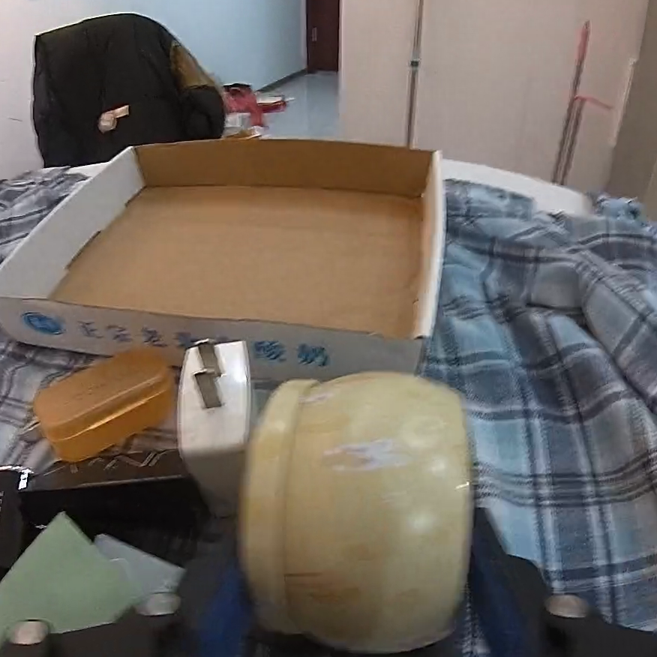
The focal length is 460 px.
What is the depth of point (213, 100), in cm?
113.9
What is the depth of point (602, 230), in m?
0.272
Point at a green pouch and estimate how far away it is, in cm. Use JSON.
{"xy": [59, 592], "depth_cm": 11.3}
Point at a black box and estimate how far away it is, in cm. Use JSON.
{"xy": [89, 505], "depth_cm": 13.4}
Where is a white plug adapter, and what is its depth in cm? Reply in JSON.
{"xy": [214, 423], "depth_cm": 13.4}
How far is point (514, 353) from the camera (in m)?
0.220
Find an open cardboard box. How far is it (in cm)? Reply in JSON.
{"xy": [259, 260], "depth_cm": 26.1}
